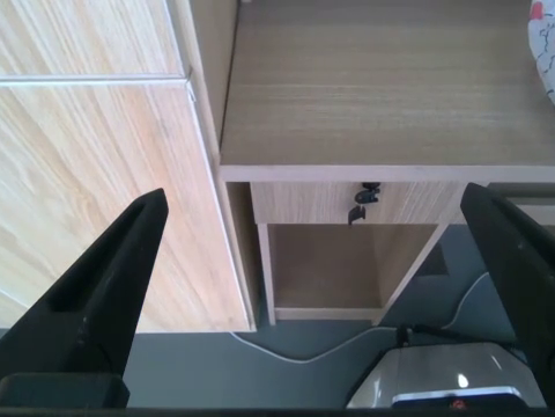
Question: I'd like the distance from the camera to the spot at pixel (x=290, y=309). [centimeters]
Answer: 92.7 centimeters.

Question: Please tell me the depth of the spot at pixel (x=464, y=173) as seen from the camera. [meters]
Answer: 0.420 meters.

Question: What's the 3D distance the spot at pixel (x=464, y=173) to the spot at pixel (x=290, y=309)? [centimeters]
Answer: 60.8 centimeters.

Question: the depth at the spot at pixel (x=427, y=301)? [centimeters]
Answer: 105.0 centimeters.

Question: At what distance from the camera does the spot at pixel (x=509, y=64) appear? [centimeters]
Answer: 51.0 centimeters.

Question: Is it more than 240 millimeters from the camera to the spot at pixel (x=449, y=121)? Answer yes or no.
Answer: Yes.

